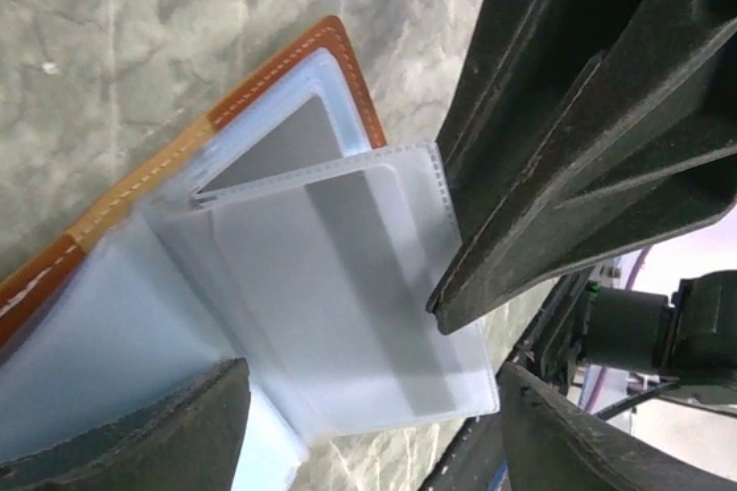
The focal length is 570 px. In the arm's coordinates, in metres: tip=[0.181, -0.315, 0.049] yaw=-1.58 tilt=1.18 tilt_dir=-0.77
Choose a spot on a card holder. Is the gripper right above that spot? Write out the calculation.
Card holder: pixel (122, 197)
Where the gripper would land: (372, 372)
Offset right in the image ≈ -0.044 m
Offset up in the image ≈ 0.044 m
Image right, in the arm's axes = (cos(yaw), sin(yaw)) = (cos(-1.58), sin(-1.58)) = (-0.009, -1.000)
Image up, in the arm's axes = (-sin(yaw), cos(yaw)) = (1.000, -0.009)
Move = offset right * image right + offset up * image up = -0.044 * (-0.009, -1.000) + 0.044 * (1.000, -0.009) = (0.044, 0.044) m
Goal = tip + move = (0.181, -0.315) + (0.044, 0.044) = (0.225, -0.271) m
Distance to move = sqrt(0.044^2 + 0.044^2) = 0.062 m
Lined up (within 0.02 m)? 0.062 >= 0.02, so no
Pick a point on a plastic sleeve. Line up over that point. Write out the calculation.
Plastic sleeve: pixel (366, 302)
Where the gripper would land: (372, 372)
Offset right in the image ≈ -0.008 m
Offset up in the image ≈ 0.020 m
Image right, in the arm's axes = (cos(yaw), sin(yaw)) = (cos(-1.58), sin(-1.58)) = (-0.009, -1.000)
Image up, in the arm's axes = (-sin(yaw), cos(yaw)) = (1.000, -0.009)
Move = offset right * image right + offset up * image up = -0.008 * (-0.009, -1.000) + 0.020 * (1.000, -0.009) = (0.020, 0.008) m
Goal = tip + move = (0.181, -0.315) + (0.020, 0.008) = (0.201, -0.307) m
Distance to move = sqrt(0.020^2 + 0.008^2) = 0.022 m
Lined up before moving (within 0.02 m)? 0.022 >= 0.02, so no
